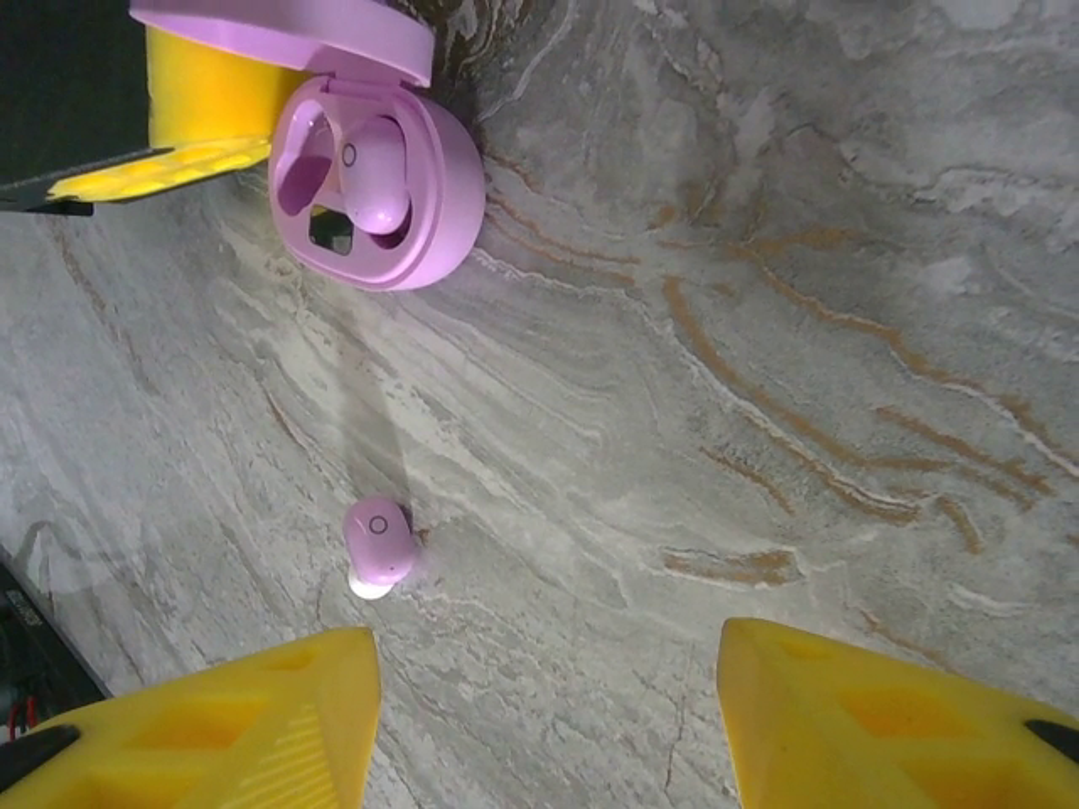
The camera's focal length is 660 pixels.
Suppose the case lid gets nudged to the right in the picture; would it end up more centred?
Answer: yes
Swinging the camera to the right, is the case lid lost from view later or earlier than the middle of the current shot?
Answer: earlier
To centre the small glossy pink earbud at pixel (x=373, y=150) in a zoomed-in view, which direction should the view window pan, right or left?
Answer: left
